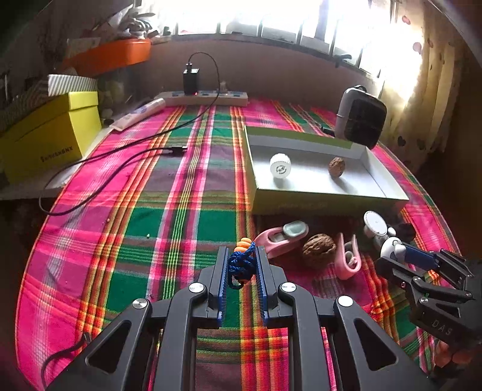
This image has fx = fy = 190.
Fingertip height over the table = 2.7 cm
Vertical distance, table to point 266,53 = 15.6 cm
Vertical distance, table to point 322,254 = 2.2 cm
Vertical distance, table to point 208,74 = 6.4 cm
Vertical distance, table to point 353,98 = 10.8 cm
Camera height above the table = 14.6 cm
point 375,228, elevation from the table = 3.0 cm
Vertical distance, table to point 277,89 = 3.0 cm
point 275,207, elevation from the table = 1.6 cm
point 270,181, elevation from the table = 0.0 cm
